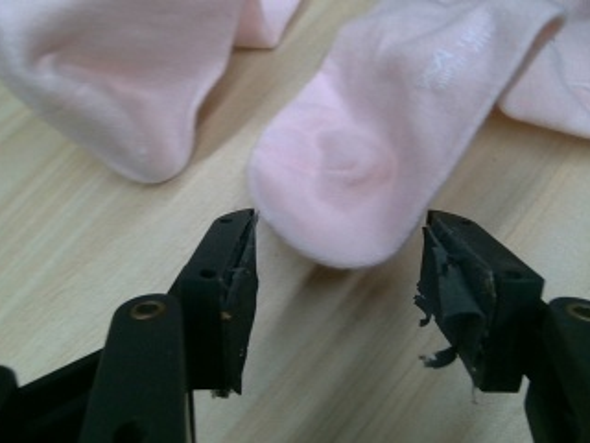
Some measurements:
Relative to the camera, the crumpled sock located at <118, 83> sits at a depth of 123 mm.
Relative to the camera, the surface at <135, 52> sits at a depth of 119 mm.
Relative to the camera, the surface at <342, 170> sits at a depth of 120 mm.
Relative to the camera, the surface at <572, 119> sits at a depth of 126 mm.
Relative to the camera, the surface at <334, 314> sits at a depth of 121 mm.
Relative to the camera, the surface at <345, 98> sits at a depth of 128 mm.
